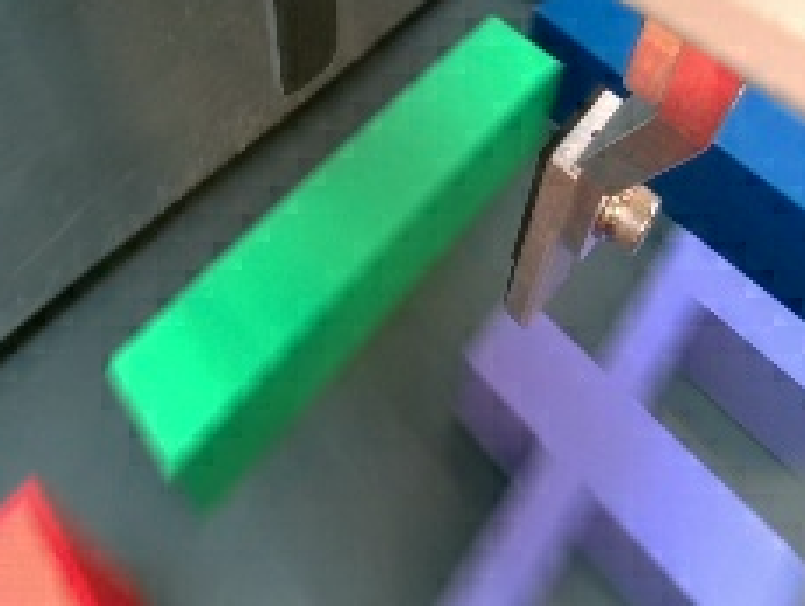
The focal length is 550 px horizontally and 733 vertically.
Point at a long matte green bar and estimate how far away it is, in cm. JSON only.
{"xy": [229, 362], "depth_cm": 17.2}
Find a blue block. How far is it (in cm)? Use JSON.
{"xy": [761, 197], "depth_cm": 21.5}
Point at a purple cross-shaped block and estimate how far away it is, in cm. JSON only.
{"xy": [596, 478], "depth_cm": 16.3}
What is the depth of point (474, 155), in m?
0.218
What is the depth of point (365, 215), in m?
0.200
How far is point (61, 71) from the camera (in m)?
0.211
